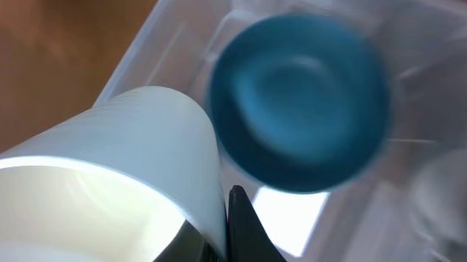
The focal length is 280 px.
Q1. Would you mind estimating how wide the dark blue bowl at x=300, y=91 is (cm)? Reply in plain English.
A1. 16 cm

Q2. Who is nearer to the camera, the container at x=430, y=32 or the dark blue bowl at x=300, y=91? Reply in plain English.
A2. The nearer one is the container.

